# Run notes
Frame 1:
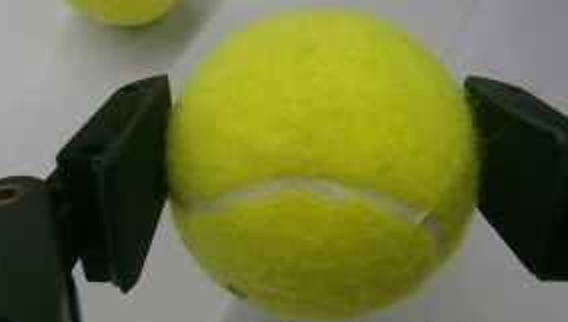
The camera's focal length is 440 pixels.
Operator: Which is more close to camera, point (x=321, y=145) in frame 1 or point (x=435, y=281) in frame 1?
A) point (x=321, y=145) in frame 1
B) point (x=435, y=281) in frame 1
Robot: A
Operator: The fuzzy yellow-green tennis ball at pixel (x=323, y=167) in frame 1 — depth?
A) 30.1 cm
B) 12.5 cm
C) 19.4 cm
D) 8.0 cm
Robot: D
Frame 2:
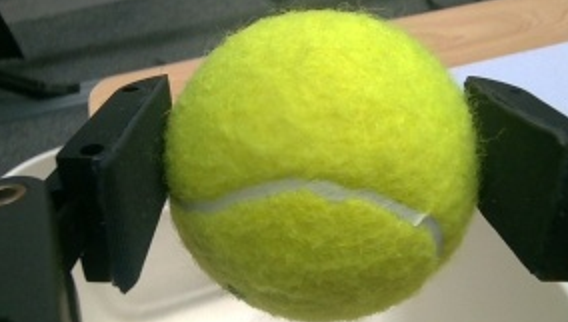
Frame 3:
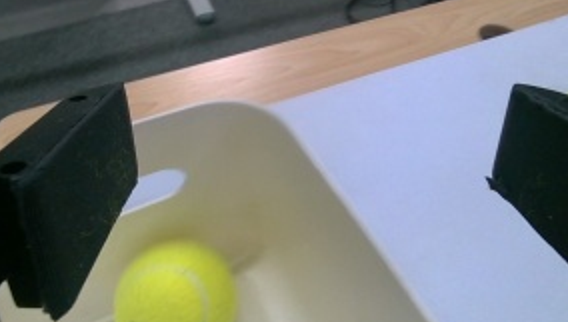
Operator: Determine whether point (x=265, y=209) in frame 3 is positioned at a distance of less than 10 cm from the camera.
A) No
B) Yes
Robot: A
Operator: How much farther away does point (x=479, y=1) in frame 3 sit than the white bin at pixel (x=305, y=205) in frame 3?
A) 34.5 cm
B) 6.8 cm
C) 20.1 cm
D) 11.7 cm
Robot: A
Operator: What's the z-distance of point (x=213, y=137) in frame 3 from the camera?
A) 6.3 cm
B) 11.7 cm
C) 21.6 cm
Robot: C
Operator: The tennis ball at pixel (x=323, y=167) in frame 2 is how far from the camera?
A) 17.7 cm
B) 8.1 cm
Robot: B
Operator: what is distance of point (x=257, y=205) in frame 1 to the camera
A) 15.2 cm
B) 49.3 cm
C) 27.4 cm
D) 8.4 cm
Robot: D
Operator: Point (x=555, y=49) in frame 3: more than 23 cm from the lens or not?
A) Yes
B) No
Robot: A
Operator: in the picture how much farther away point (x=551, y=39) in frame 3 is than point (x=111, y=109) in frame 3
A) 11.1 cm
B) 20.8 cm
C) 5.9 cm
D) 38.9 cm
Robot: D
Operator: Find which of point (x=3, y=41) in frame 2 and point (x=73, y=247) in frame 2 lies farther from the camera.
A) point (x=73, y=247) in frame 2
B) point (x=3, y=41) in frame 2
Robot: B
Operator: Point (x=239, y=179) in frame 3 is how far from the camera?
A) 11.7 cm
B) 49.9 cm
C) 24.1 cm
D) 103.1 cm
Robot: C
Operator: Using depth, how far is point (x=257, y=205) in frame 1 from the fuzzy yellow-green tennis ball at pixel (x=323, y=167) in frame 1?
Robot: 1.5 cm.
